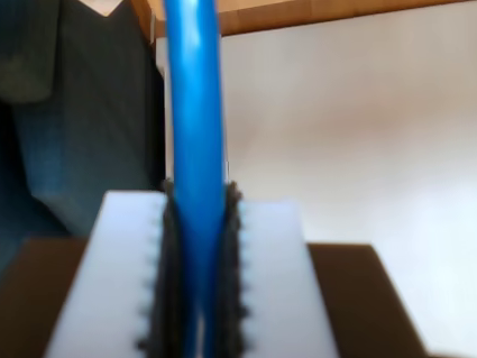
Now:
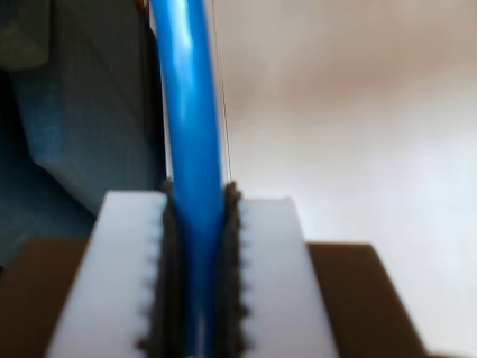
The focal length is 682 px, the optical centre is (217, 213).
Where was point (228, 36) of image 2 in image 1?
[233, 75]
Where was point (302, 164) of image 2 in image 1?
[303, 205]
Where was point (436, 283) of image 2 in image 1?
[435, 331]
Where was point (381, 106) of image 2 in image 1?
[383, 149]
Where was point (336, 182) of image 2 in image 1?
[336, 224]
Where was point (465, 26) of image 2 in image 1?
[469, 74]
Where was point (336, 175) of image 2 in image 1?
[336, 217]
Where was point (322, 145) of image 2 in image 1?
[323, 186]
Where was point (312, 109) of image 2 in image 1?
[314, 150]
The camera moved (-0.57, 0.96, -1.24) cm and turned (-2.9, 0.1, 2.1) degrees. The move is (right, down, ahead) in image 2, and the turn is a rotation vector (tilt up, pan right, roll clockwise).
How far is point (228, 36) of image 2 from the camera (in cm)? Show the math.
In image 1: (233, 75)
Lens distortion: small
With the camera's turn undone = (233, 75) rotated by (2.9, -0.1, -2.1) degrees = (226, 38)
Parallax in x = 226 - 228 = -2 px, too small to triangulate
Depth by eye ~ 203.0 cm
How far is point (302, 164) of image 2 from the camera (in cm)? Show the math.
In image 1: (303, 205)
Lens distortion: small
With the camera's turn undone = (303, 205) rotated by (2.9, -0.1, -2.1) degrees = (301, 167)
Parallax in y = 167 - 164 = 3 px, too small to triangulate
Depth by eye ~ 187.7 cm
